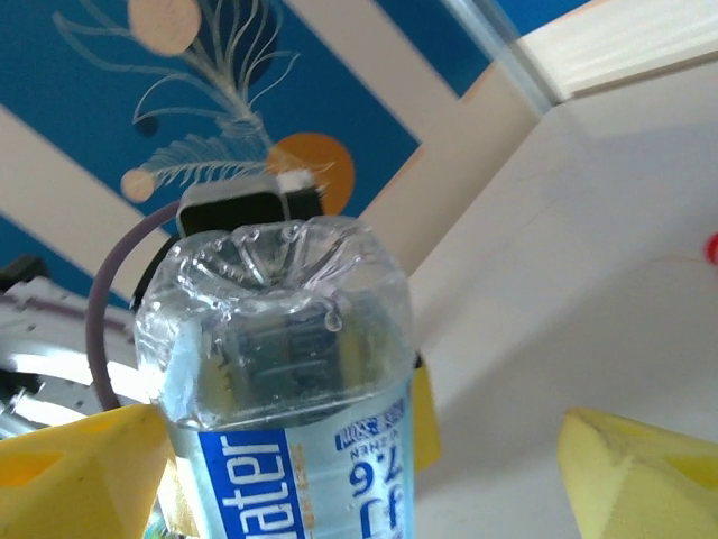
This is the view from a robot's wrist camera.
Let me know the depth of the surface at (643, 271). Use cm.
Its depth is about 40.8 centimetres.
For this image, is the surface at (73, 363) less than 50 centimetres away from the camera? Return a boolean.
True
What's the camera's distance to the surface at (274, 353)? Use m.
Close to 0.093 metres.
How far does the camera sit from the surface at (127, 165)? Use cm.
68.1 centimetres from the camera.
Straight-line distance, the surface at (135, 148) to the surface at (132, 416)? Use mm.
About 701 millimetres, straight-line.
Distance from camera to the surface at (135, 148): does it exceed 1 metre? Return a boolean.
False
